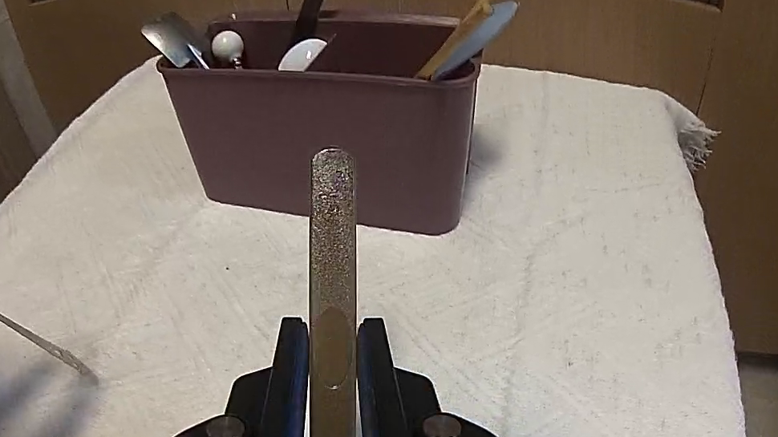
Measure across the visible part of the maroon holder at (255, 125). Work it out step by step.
Real span ~ 13.1 cm
Edge pixels: (300, 214), (325, 15)
Span in the image = sqrt((325 - 300)**2 + (214 - 15)**2) = 201 px
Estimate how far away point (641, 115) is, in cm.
36.7
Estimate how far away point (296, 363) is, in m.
0.104
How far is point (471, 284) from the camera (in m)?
0.265
